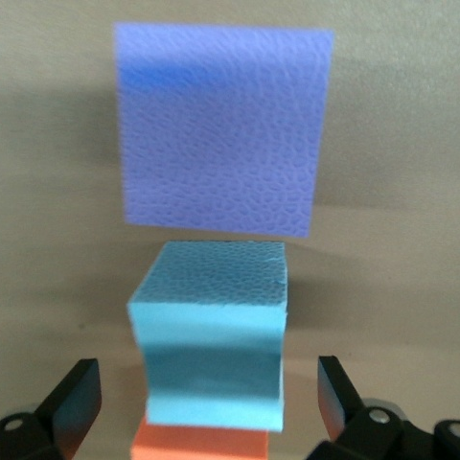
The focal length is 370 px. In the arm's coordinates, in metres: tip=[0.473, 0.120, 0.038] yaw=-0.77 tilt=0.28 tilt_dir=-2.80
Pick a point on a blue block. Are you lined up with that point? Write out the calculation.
Blue block: pixel (207, 309)
Where the gripper would land: (209, 366)
Error right in the picture ≈ 0.002 m
Error up in the picture ≈ 0.035 m
Picture right, in the arm's axes = (cos(yaw), sin(yaw)) = (cos(-0.77), sin(-0.77)) = (0.718, -0.696)
Picture up, in the arm's axes = (-sin(yaw), cos(yaw)) = (0.696, 0.718)
Move = error right × picture right + error up × picture up = 0.002 × (0.718, -0.696) + 0.035 × (0.696, 0.718) = (0.026, 0.024) m
Goal = tip + move = (0.473, 0.120) + (0.026, 0.024) = (0.499, 0.144) m
Distance to move = √(0.026² + 0.024²) = 0.035 m
Lined up (within 0.02 m)? 0.035 ≥ 0.02, so no
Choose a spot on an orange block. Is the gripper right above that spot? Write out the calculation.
Orange block: pixel (156, 441)
Where the gripper would land: (209, 366)
Error right in the picture ≈ -0.027 m
Error up in the picture ≈ -0.044 m
Picture right, in the arm's axes = (cos(yaw), sin(yaw)) = (cos(-0.77), sin(-0.77)) = (0.718, -0.696)
Picture up, in the arm's axes = (-sin(yaw), cos(yaw)) = (0.696, 0.718)
Move = error right × picture right + error up × picture up = -0.027 × (0.718, -0.696) + (-0.044) × (0.696, 0.718) = (-0.050, -0.013) m
Goal = tip + move = (0.473, 0.120) + (-0.050, -0.013) = (0.423, 0.107) m
Distance to move = √((-0.050)² + (-0.013)²) = 0.052 m
Lined up (within 0.02 m)? 0.052 ≥ 0.02, so no
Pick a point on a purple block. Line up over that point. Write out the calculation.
Purple block: pixel (222, 104)
Where the gripper would land: (209, 366)
Error right in the picture ≈ 0.002 m
Error up in the picture ≈ 0.108 m
Picture right, in the arm's axes = (cos(yaw), sin(yaw)) = (cos(-0.77), sin(-0.77)) = (0.718, -0.696)
Picture up, in the arm's axes = (-sin(yaw), cos(yaw)) = (0.696, 0.718)
Move = error right × picture right + error up × picture up = 0.002 × (0.718, -0.696) + 0.108 × (0.696, 0.718) = (0.077, 0.076) m
Goal = tip + move = (0.473, 0.120) + (0.077, 0.076) = (0.550, 0.196) m
Distance to move = √(0.077² + 0.076²) = 0.108 m
Lined up before the move (within 0.02 m)? 0.108 ≥ 0.02, so no
